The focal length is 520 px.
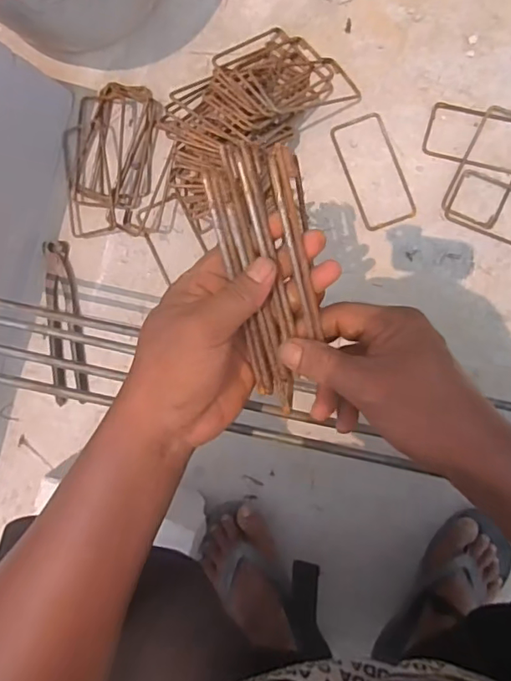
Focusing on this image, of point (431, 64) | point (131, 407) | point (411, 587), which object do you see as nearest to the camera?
point (131, 407)

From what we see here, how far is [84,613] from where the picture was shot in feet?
0.95

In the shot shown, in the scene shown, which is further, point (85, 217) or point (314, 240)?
point (85, 217)

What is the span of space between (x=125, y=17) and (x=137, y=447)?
0.62 m

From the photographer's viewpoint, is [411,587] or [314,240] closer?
[314,240]

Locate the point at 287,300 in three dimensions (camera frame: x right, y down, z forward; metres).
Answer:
(0.020, -0.026, 0.324)

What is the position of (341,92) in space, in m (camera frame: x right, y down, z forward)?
(0.121, -0.347, 0.695)

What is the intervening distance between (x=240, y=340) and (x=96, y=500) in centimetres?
11.8

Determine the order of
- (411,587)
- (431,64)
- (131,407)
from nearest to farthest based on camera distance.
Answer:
(131,407)
(431,64)
(411,587)

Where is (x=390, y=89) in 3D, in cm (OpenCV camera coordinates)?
(18.9, -35.0, 68.9)

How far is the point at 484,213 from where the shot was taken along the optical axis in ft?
2.28

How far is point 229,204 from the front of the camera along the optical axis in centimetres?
30.5

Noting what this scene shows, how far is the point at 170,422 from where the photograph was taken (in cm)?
29.1

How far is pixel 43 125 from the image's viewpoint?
691 mm

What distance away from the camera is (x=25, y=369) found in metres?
0.81

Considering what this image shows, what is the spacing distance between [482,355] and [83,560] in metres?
0.60

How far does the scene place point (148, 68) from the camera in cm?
72.9

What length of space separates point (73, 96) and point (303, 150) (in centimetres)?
34.2

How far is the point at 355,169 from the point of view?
0.70 meters

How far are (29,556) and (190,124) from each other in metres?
0.49

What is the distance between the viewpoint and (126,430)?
0.975 ft

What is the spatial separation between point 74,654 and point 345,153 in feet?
2.06

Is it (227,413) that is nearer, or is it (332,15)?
(227,413)
